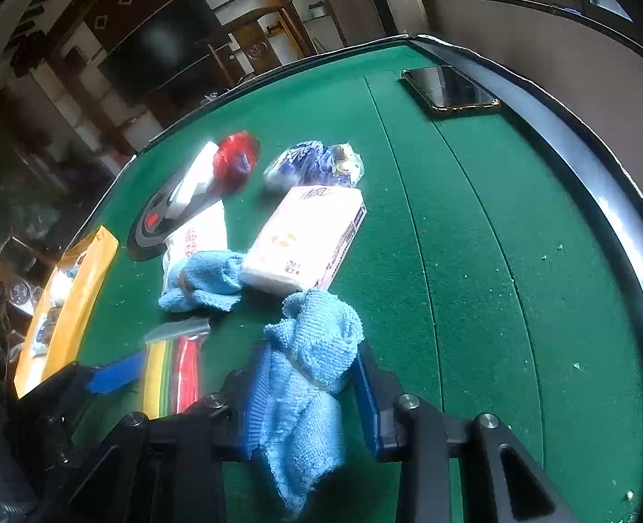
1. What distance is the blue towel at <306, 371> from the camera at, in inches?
~4.0 inches
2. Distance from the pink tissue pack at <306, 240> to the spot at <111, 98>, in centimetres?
~323.6 centimetres
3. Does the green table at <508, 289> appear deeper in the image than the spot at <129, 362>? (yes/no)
no
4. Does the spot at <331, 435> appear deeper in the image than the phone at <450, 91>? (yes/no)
no
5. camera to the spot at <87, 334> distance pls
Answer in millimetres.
~245 millimetres
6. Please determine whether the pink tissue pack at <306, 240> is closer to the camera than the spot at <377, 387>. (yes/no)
no
